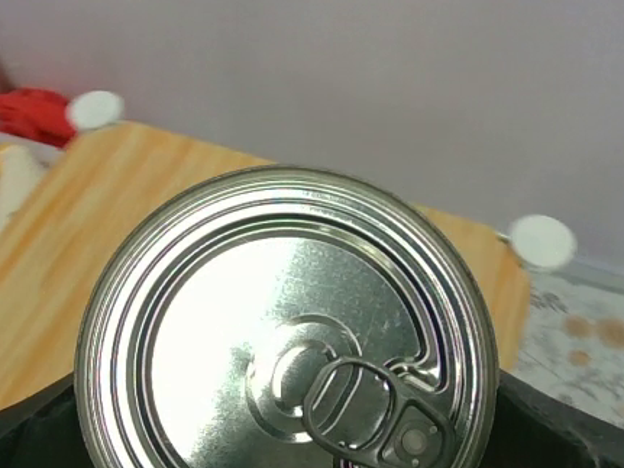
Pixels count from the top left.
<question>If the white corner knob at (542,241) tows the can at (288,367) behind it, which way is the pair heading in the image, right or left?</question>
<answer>right</answer>
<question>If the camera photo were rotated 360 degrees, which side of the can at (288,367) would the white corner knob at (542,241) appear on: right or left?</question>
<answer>right</answer>
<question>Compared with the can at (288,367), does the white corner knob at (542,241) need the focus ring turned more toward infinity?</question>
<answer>yes</answer>
